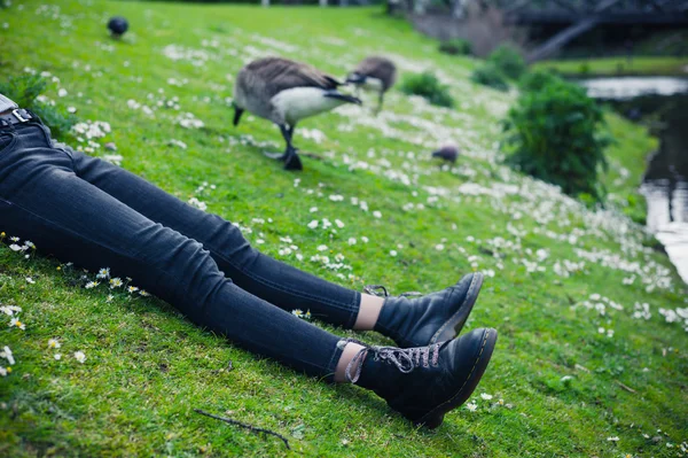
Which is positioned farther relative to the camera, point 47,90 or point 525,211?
point 525,211

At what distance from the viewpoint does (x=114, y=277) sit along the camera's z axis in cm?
387

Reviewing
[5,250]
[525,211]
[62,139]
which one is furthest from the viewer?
[525,211]

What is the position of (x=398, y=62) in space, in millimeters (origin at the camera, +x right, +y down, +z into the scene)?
(2485, -7585, 23703)

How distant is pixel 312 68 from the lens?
7039mm

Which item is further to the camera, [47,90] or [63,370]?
[47,90]

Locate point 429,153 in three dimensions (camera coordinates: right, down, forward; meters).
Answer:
(1.89, -1.68, 11.52)

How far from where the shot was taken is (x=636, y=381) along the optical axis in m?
5.54

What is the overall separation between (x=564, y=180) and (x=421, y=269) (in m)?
8.04

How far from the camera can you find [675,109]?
87.3 ft

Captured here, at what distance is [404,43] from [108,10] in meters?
19.2

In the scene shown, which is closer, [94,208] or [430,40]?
[94,208]

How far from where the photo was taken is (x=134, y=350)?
3443mm

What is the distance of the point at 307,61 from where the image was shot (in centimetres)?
1759

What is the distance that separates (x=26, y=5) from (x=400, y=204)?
13142mm

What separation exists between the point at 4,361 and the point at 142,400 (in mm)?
775

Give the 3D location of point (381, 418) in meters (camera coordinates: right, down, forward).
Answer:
(0.26, 1.31, 3.60)

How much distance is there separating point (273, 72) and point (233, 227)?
3636mm

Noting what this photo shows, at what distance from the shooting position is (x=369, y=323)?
4.23 meters

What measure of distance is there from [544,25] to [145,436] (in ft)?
175

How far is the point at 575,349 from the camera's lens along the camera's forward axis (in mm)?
5832

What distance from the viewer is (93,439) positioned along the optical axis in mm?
2664

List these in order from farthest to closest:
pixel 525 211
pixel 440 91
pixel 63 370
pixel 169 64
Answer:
pixel 440 91, pixel 169 64, pixel 525 211, pixel 63 370
